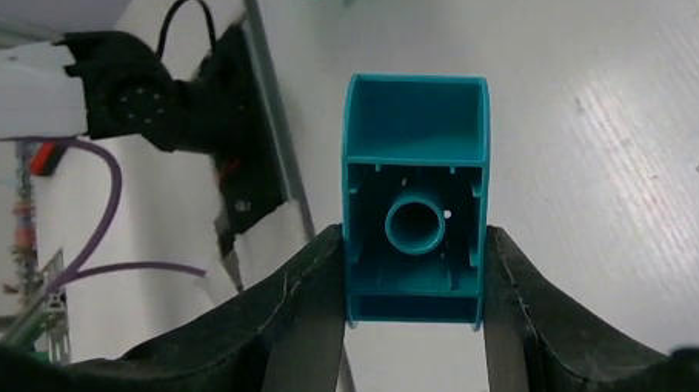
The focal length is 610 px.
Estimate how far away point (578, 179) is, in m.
0.34
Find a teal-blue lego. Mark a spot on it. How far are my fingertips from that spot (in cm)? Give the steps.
Where the fingertips would meet: pixel (415, 239), depth ≈ 14.9 cm
Teal-blue lego: pixel (416, 129), depth ≈ 14.2 cm
Forward = object depth − fingertip depth = 14.2 − 14.9 = -0.7 cm
Right of the fingertips ≈ 0.1 cm
Down from the fingertips ≈ -2.6 cm
Distance = √(forward² + right² + down²) = √((-0.7)² + 0.1² + (-2.6)²) = 2.7 cm
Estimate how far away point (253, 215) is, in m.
0.52
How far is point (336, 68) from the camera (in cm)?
49.1
